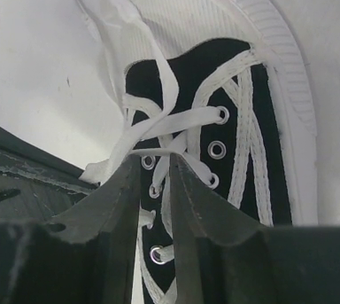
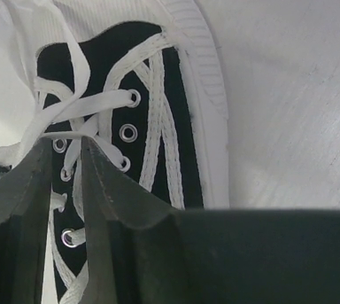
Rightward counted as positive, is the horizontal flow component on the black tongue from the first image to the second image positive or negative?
Negative

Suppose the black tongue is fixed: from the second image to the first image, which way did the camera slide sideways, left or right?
Left

